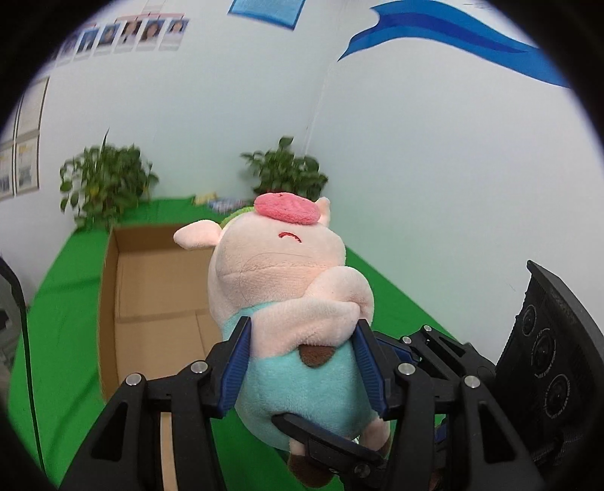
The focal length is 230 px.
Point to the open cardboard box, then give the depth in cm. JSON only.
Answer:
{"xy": [151, 287], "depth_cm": 38.0}

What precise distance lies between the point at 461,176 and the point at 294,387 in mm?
746

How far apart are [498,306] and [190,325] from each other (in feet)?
2.54

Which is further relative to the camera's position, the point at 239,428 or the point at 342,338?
the point at 239,428

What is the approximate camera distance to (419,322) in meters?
0.63

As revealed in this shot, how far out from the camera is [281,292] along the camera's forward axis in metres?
0.10

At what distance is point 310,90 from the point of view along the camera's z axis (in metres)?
1.04

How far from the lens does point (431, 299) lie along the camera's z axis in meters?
0.69

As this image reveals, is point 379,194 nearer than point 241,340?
No

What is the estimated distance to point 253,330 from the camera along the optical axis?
9.9 centimetres

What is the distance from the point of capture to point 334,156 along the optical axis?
1.05 m

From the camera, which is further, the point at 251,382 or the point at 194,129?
the point at 194,129

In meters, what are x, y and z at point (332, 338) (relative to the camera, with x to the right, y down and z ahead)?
(0.012, 0.034, 0.096)

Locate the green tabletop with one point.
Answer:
(64,325)

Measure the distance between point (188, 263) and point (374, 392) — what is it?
1.549 feet

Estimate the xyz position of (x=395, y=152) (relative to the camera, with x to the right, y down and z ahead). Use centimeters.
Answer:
(34.1, -40.3, 75.6)

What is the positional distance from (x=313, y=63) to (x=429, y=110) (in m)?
0.77

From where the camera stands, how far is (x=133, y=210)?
2.722 feet

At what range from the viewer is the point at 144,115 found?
2.473 feet
